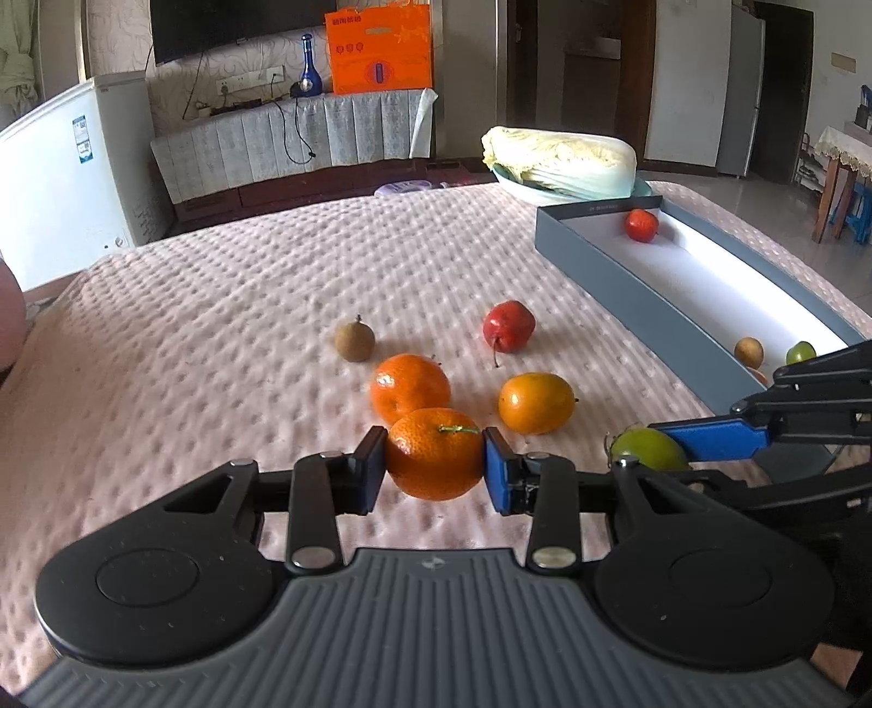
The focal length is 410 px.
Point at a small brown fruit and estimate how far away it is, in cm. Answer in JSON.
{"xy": [353, 340], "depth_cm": 24.6}
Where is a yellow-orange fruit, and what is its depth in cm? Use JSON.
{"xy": [535, 402], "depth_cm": 19.2}
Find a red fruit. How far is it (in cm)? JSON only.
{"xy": [509, 325], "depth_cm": 24.2}
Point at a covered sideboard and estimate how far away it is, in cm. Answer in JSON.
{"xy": [293, 141], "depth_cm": 146.2}
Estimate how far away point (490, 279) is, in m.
0.328
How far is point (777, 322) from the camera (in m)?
0.271
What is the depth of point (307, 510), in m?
0.076
